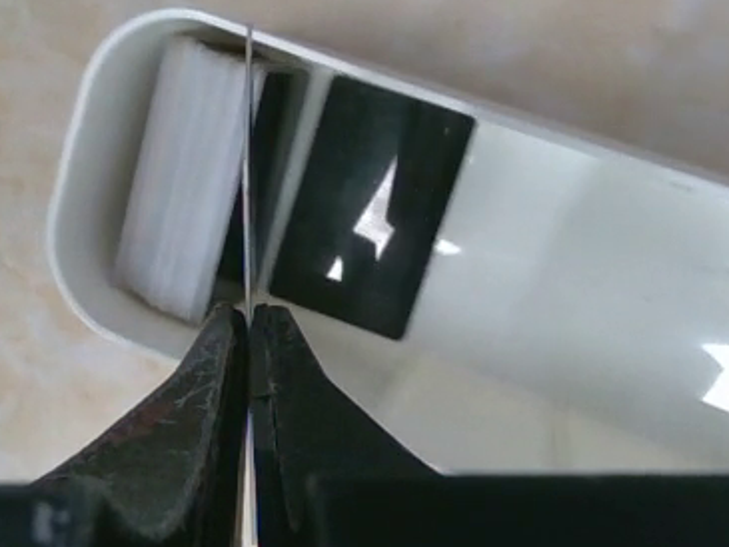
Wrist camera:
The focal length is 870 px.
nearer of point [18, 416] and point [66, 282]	Point [66, 282].
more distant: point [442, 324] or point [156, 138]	Point [442, 324].
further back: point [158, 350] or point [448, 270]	Point [448, 270].
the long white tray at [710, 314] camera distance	29.9cm.
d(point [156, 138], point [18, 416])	16.6cm.
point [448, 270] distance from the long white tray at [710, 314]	8.7cm.
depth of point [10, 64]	33.4cm.
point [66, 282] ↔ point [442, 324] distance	13.3cm.
